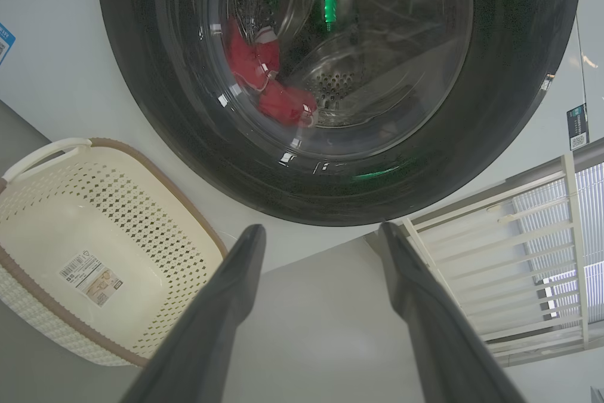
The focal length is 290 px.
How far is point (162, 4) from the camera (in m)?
0.299
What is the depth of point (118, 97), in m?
0.385
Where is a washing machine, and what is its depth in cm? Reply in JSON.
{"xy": [449, 82], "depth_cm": 35.3}
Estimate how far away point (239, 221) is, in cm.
51.2
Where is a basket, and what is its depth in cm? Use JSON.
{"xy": [99, 249], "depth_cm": 45.1}
